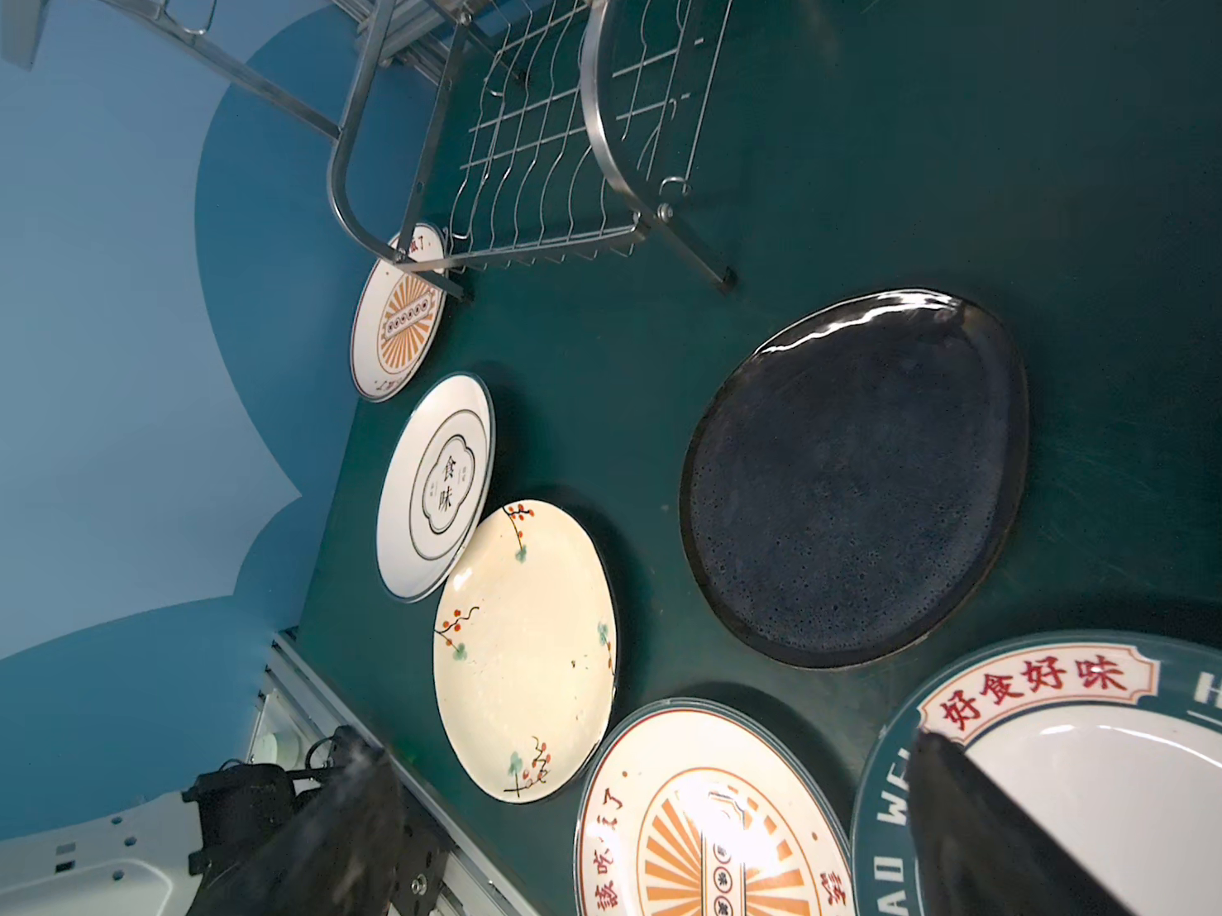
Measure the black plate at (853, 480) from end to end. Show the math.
Actual size ≈ 18.6 cm
Edges: (686, 555), (1028, 407)
Size in pixels = sqrt((1028 - 686)^2 + (555 - 407)^2) = 373 px
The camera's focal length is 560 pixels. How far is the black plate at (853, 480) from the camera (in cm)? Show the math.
Distance = focal length * actual size / size in pixels = 560 * 18.6 / 373 = 27.9 cm
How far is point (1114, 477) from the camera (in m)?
0.235
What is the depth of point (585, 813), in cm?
34.5
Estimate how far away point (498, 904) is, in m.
0.399
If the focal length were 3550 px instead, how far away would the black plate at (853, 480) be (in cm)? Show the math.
Distance = focal length * actual size / size in pixels = 3550 * 18.6 / 373 = 177.0 cm
